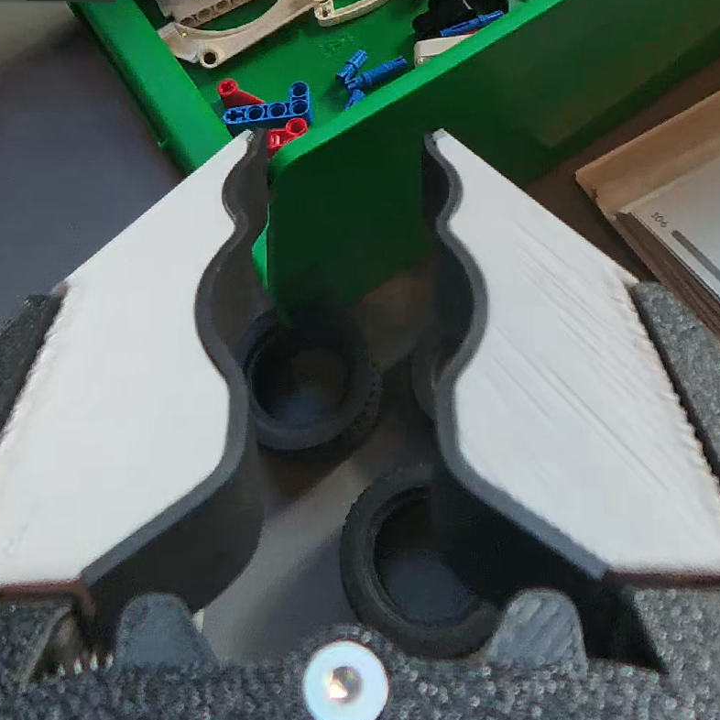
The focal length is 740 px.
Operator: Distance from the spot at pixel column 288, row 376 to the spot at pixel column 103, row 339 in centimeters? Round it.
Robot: 14 cm
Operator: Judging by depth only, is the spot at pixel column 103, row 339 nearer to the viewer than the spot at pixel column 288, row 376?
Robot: yes
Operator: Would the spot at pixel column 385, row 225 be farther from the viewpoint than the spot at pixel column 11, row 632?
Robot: yes
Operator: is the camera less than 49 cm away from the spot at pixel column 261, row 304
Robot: yes
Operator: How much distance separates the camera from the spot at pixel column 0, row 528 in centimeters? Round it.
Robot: 7 cm
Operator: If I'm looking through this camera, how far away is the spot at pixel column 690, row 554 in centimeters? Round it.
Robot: 7 cm
